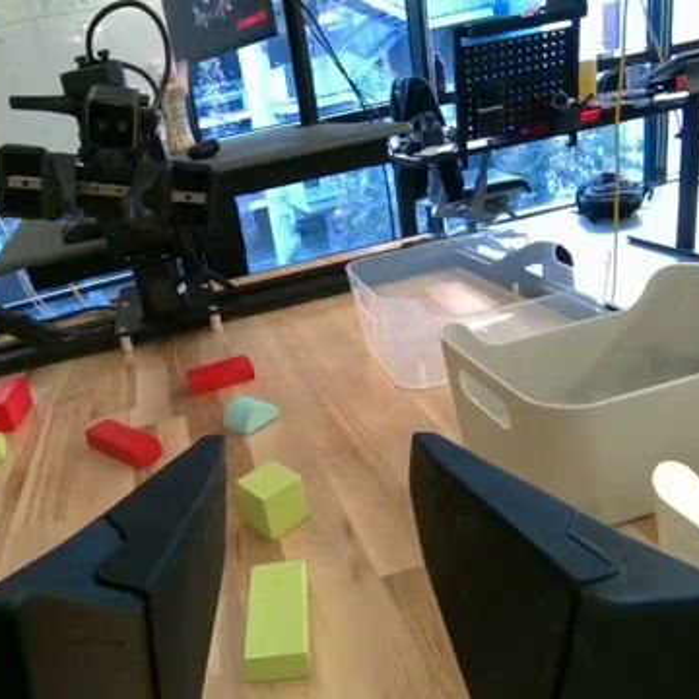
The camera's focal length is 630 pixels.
Please check if the yellow-green cube seen at 268,486's width goes beyond 3.8in.
=> No.
The yellow-green cube seen at 268,486 is how far from the camera (inches)?
=> 14.9in.
distance from the red block seen at 113,437 to the yellow-green cube seen at 268,486 (inches)?
=> 7.1in.
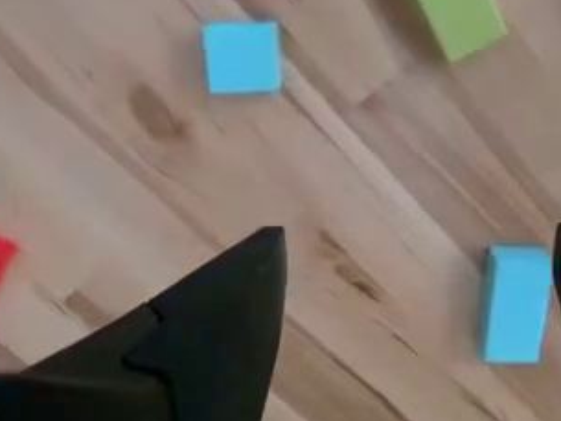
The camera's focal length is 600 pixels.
The teal block seen at 519,280 is how far from the camera (inches)?
=> 11.7in.
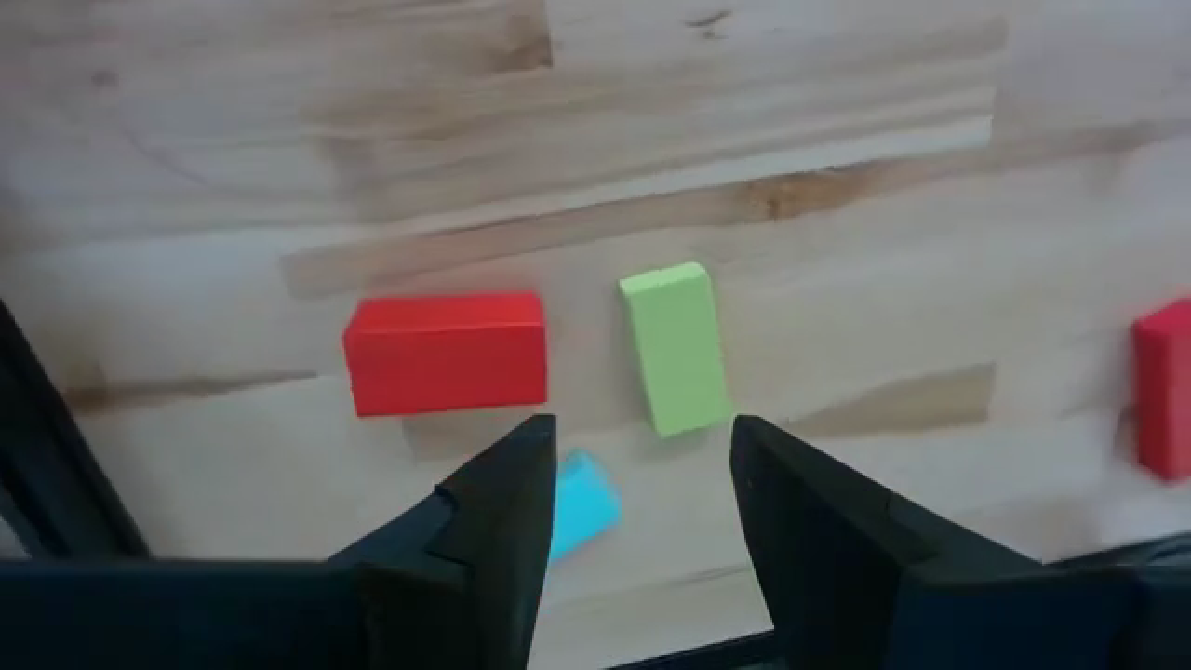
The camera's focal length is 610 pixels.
The red bar block seen at 443,352 is how far from the camera (inches)?
=> 7.3in.
